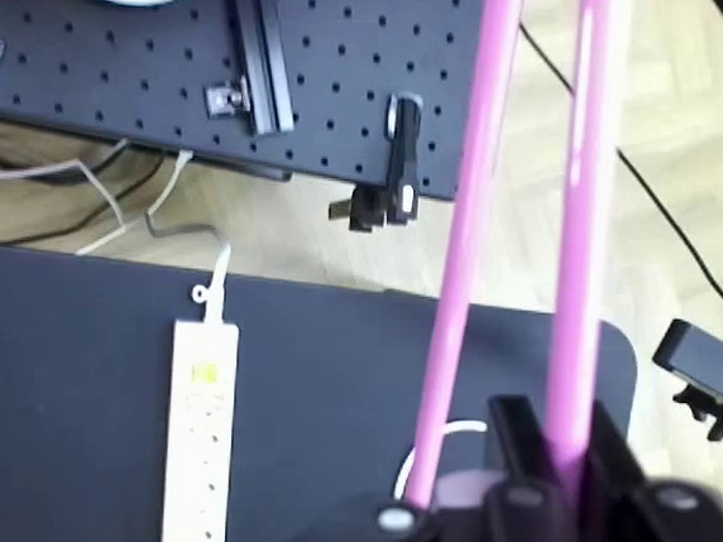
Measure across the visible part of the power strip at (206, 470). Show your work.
Real size ≈ 5.4 cm
Edge pixels: (165, 468), (230, 472)
Size in the image = √((230 - 165)² + (472 - 468)²) = 65 px
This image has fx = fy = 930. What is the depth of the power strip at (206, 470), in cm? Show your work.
Depth = focal length × real size / size in the image = 930 × 5.4 / 65 = 77.3 cm
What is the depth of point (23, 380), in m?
0.761
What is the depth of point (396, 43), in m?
0.767
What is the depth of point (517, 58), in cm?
162.4
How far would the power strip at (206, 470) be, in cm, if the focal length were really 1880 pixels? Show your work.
Depth = focal length × real size / size in the image = 1880 × 5.4 / 65 = 156.2 cm
